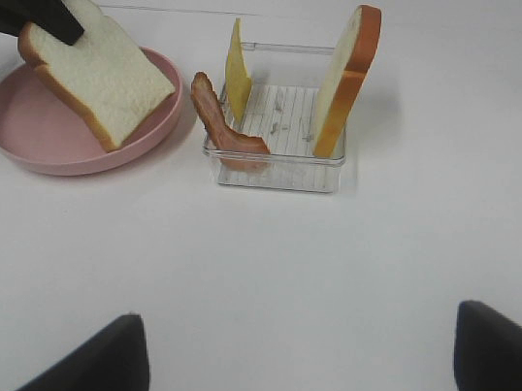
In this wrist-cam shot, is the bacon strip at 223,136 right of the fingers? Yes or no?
no

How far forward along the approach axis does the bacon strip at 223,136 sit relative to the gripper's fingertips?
0.358 m

